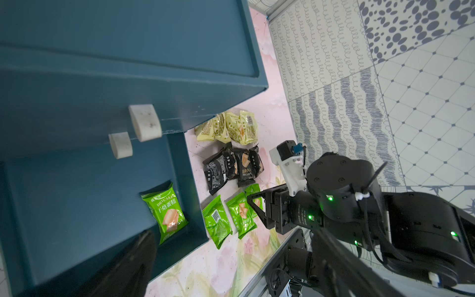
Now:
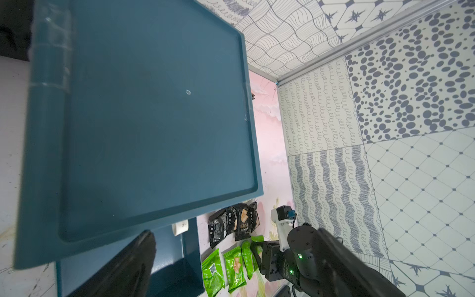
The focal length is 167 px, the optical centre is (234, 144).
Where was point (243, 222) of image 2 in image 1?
[245, 167]
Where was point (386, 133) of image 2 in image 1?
[401, 44]
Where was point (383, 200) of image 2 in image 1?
[399, 124]
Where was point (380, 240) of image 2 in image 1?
[396, 168]
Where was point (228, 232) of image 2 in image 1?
[228, 177]
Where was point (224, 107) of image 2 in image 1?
out of view
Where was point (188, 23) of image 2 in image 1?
out of view
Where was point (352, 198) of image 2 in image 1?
[363, 131]
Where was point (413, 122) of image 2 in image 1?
[436, 21]
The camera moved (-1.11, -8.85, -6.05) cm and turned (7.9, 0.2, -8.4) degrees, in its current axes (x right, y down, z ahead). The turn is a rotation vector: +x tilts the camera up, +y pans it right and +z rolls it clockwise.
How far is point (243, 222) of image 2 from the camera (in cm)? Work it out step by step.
Same point in image 1: (245, 167)
Lens distortion: small, but non-square pixels can throw off triangulation
Depth by eye: about 45.3 cm
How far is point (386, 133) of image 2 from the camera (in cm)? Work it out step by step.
Same point in image 1: (401, 44)
Lens distortion: small, but non-square pixels can throw off triangulation
Depth by eye: about 54.6 cm
